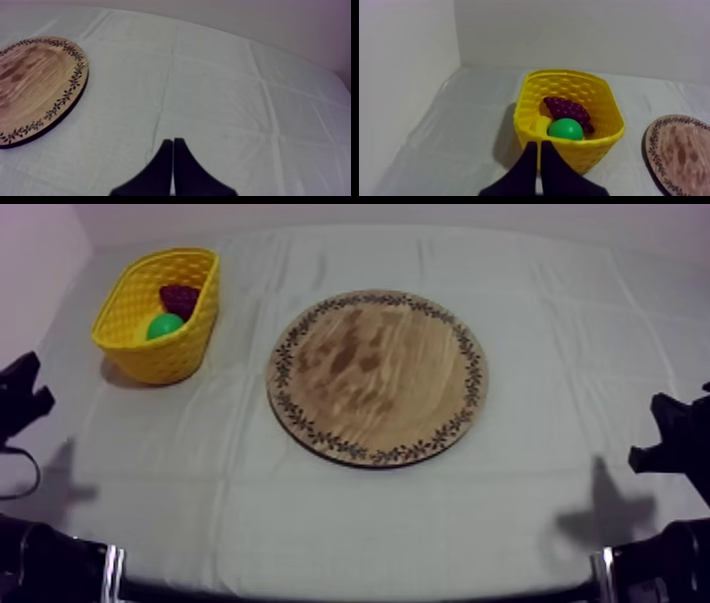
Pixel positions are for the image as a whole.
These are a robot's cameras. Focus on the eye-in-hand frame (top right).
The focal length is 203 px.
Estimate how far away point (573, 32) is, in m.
0.630
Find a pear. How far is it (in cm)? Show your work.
Location: (565, 128)
Opposite edges: (549, 126), (583, 131)
Apparent size = sqrt((583 - 549)^2 + (131 - 126)^2) = 34 px
Actual size ≈ 6.8 cm
Distance from the camera = focal length * actual size / apparent size = 203 * 6.8 / 34 = 40.6 cm
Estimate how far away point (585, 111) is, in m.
0.451
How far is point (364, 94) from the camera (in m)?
0.281
